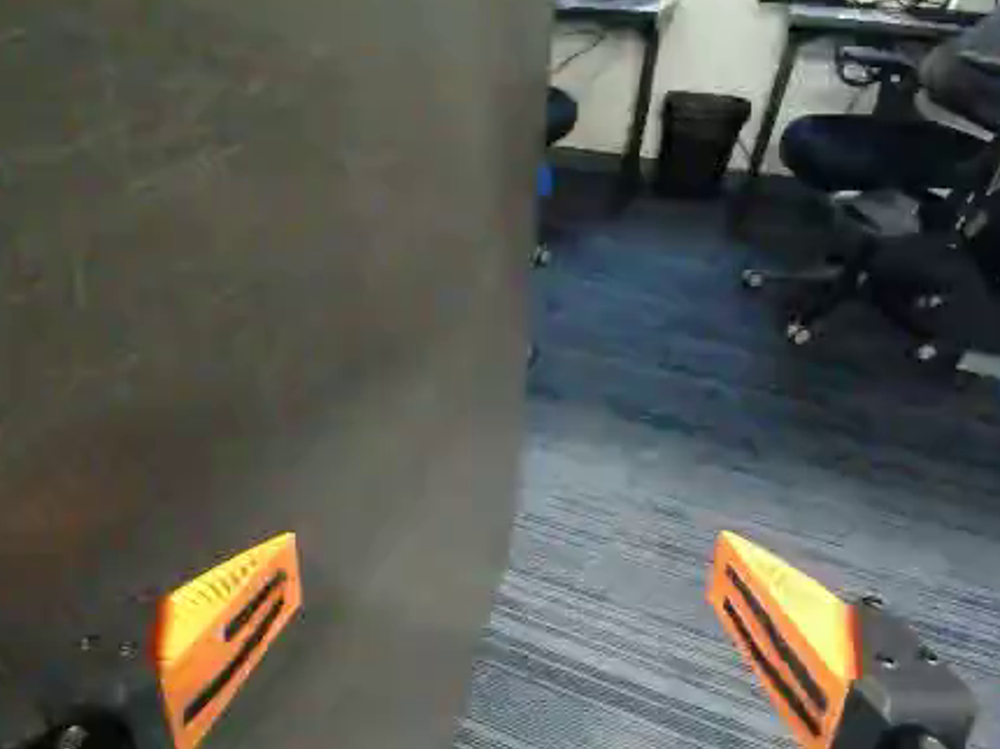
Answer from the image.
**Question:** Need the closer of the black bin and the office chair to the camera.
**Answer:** the office chair

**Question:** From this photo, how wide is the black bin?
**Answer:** 0.33 m

